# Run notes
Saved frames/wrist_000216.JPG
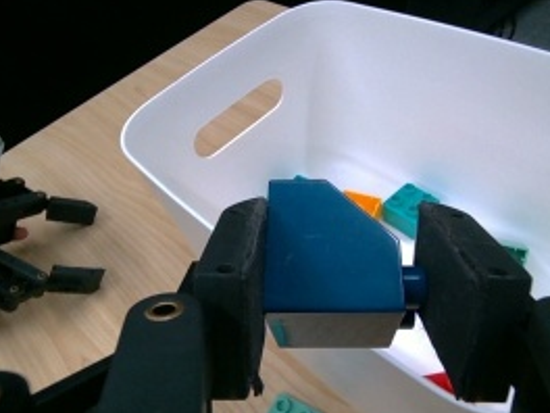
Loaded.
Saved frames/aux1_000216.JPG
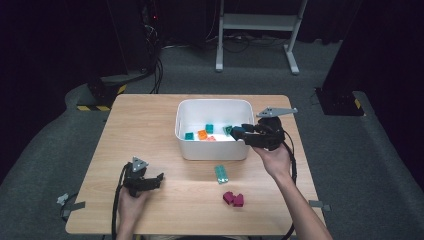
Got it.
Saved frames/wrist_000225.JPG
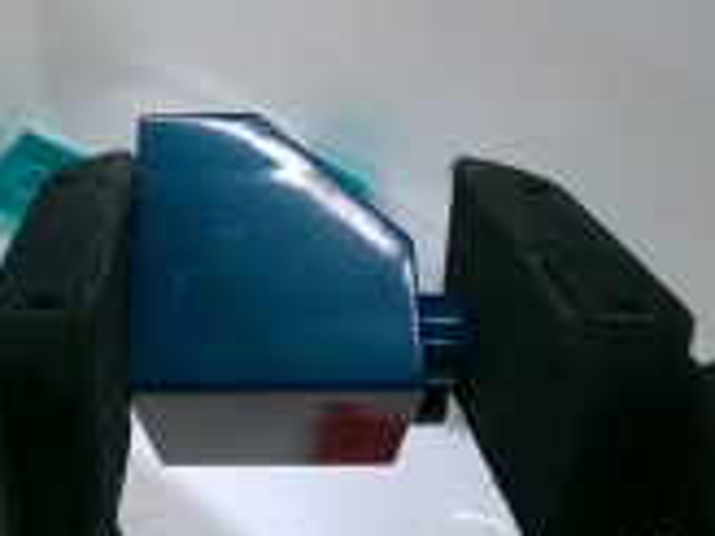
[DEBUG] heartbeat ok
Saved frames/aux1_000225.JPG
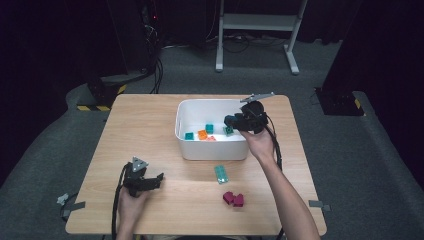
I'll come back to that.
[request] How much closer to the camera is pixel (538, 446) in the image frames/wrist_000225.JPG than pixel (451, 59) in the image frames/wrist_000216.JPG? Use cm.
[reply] 18.3 centimeters
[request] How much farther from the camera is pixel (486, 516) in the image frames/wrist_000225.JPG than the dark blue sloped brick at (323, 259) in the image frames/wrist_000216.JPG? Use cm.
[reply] 17.4 centimeters
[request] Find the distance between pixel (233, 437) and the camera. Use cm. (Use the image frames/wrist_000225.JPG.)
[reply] 10.3 centimeters
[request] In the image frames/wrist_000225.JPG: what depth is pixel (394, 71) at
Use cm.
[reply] 27.2 centimeters
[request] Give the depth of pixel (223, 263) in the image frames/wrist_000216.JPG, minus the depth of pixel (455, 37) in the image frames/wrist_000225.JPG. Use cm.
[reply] -16.9 centimeters
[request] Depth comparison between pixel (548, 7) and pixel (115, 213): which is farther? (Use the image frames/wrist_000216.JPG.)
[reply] Pixel (548, 7)
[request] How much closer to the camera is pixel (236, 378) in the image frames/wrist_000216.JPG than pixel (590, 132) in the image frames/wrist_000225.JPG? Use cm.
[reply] 16.8 centimeters
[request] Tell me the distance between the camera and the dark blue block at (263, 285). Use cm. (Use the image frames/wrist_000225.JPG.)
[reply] 9.6 centimeters
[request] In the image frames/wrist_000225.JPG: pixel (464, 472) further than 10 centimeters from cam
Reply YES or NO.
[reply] YES
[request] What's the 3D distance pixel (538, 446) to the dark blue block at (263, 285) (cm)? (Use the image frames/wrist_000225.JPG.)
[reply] 3.0 centimeters
